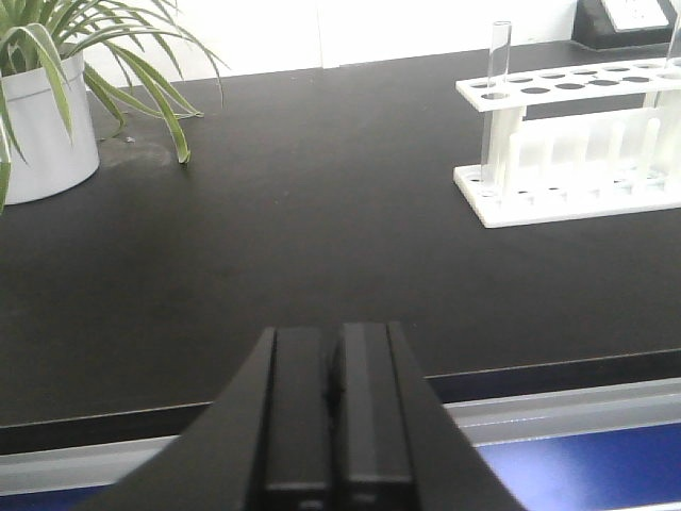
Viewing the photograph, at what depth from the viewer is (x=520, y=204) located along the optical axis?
17.65 inches

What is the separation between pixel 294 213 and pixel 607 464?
32.6 centimetres

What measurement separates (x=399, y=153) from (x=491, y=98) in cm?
16.3

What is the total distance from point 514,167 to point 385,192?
0.126 m

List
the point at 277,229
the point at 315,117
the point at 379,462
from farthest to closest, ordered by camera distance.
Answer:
the point at 315,117
the point at 277,229
the point at 379,462

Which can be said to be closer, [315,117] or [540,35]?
[315,117]

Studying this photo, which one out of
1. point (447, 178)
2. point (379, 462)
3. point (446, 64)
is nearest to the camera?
point (379, 462)

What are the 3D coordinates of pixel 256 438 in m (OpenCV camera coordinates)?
(-0.011, 0.029, 0.076)

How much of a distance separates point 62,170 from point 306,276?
0.325m

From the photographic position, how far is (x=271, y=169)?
57.7cm

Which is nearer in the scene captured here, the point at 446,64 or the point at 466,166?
the point at 466,166

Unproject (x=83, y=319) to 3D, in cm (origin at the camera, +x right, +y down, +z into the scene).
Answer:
(-17.9, 6.1, 38.0)

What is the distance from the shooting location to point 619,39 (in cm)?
87.0

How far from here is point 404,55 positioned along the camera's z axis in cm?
94.9

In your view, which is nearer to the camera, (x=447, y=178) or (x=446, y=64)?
(x=447, y=178)

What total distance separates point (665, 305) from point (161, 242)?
0.389 m

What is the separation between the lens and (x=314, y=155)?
600 mm

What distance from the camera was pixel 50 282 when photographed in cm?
42.3

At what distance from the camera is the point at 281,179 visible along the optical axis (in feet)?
1.815

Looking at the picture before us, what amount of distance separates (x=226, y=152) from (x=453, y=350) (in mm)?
406

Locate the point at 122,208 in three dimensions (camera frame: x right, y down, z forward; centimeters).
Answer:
(-20.8, -2.7, 52.6)

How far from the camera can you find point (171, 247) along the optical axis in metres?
0.453

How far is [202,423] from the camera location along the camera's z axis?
0.269 ft
